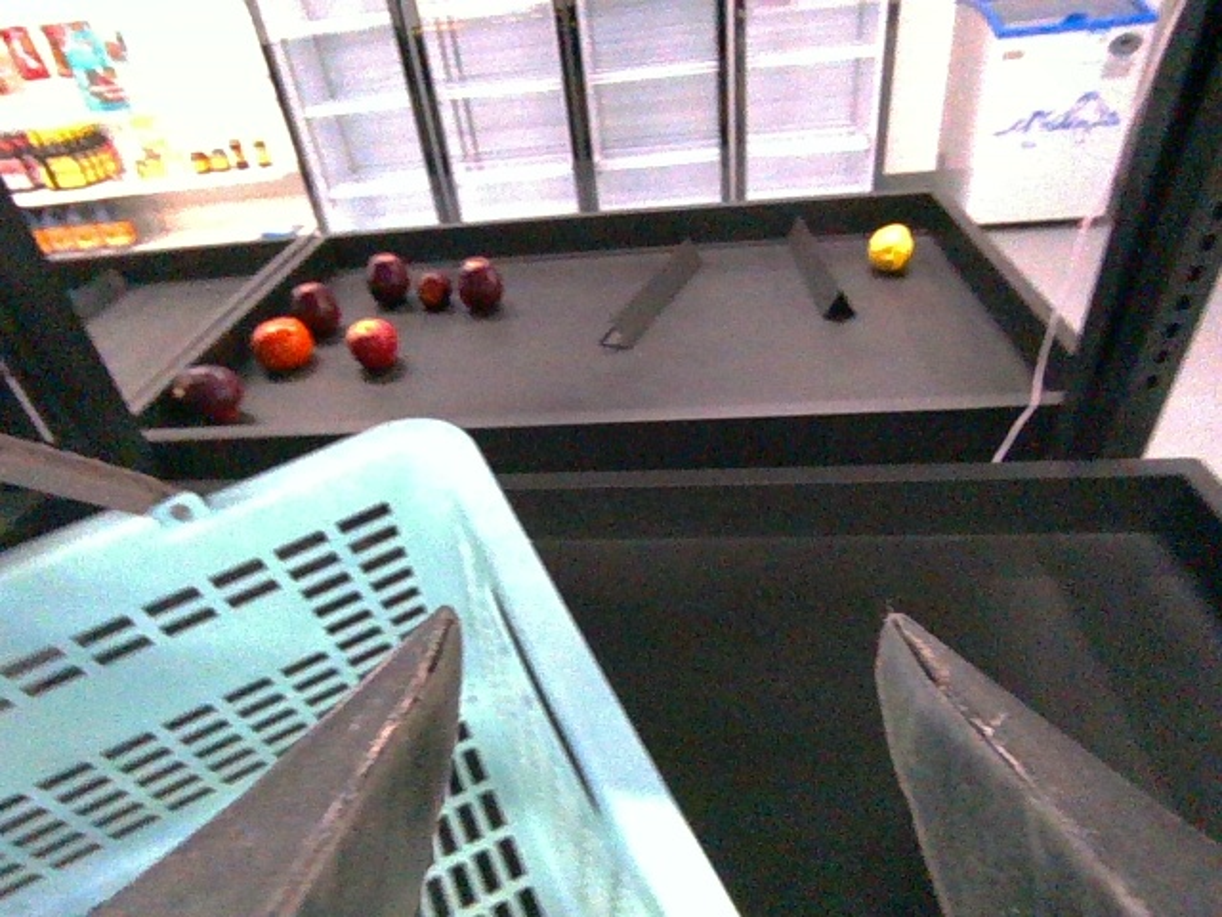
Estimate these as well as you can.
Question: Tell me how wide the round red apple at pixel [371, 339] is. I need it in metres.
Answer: Looks like 0.068 meters.

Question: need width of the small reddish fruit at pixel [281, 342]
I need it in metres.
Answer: It's about 0.085 meters across.

